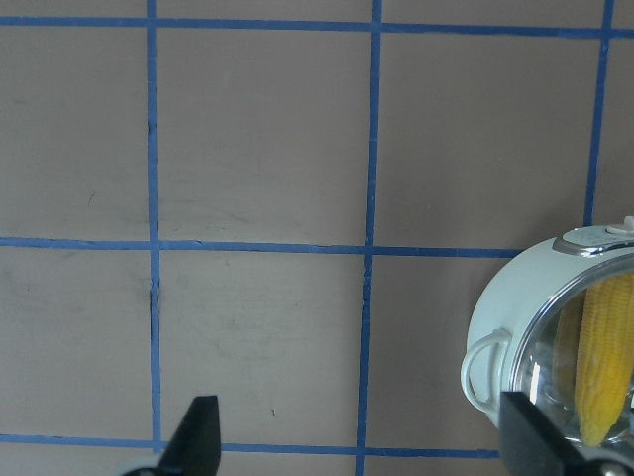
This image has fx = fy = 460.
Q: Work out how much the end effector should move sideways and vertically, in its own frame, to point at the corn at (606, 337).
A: Right: 257 millimetres, down: 63 millimetres
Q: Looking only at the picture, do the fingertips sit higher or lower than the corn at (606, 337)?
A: Lower
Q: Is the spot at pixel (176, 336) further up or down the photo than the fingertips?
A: Up
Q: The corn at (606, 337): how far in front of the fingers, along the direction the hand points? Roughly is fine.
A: 263 millimetres
